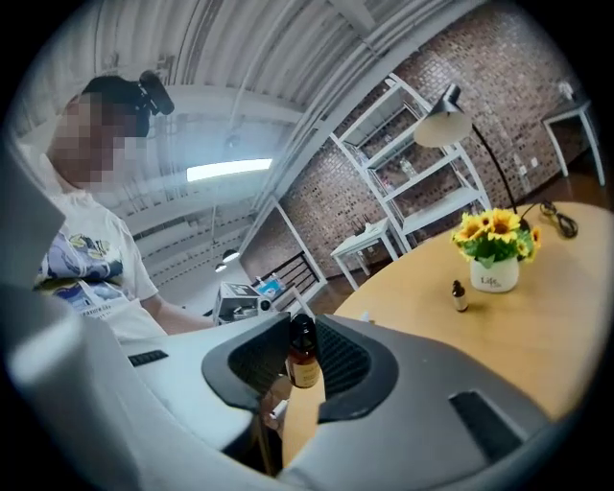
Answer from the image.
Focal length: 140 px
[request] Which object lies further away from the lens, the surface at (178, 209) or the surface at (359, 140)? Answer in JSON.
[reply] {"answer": "surface at (178, 209)"}
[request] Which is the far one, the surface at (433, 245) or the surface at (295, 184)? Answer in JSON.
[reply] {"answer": "surface at (295, 184)"}
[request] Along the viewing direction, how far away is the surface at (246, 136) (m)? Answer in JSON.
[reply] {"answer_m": 1.95}
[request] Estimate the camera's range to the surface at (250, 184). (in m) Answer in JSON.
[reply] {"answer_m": 3.23}
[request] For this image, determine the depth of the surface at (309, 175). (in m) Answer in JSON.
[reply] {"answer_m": 2.79}
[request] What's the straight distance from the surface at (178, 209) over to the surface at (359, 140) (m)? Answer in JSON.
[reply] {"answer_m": 3.12}
